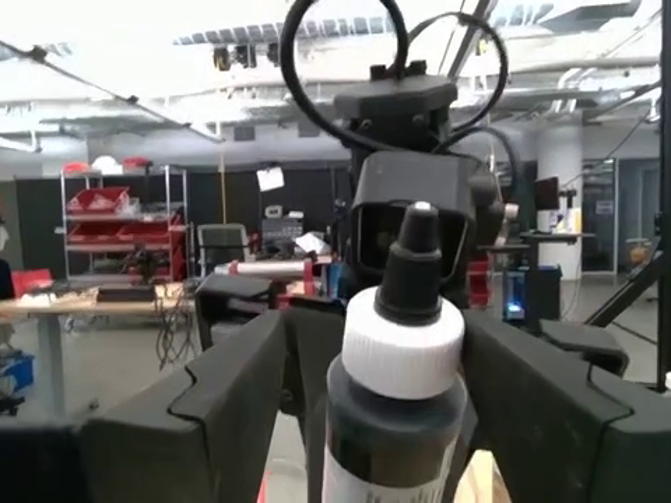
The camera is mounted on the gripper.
### From where this photo was taken, how far away is the white cap located at x=396, y=336? Give it in feet.
0.3 feet

### the depth at the surface at x=243, y=164?
A: 49.3 feet
B: 28.1 feet
C: 16.0 feet
C

### So how far away from us is the surface at x=71, y=31 in this picture?
A: 12.4 feet
B: 6.2 feet
A

### please estimate depth for the surface at x=629, y=196
A: 27.9 feet
B: 15.8 feet
B

